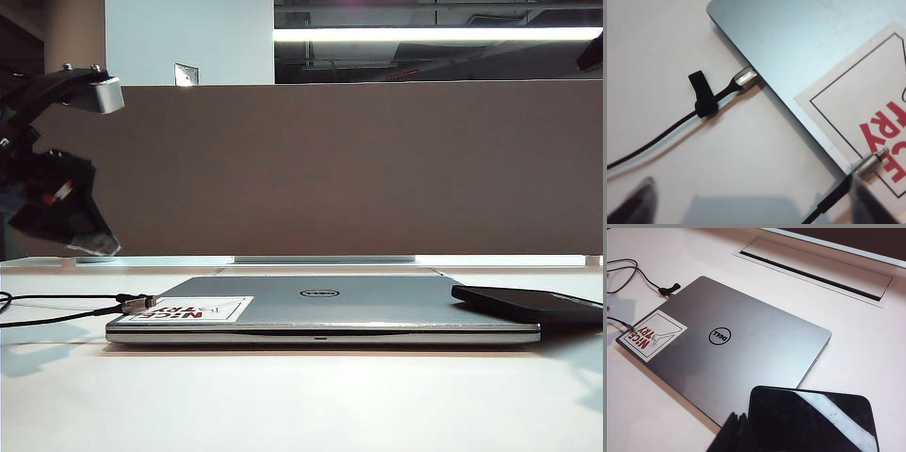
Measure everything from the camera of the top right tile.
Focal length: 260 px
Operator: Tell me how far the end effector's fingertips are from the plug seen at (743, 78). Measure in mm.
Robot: 123 mm
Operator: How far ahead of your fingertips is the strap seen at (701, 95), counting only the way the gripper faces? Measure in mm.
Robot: 124 mm
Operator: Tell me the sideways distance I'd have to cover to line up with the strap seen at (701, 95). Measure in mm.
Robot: left by 55 mm
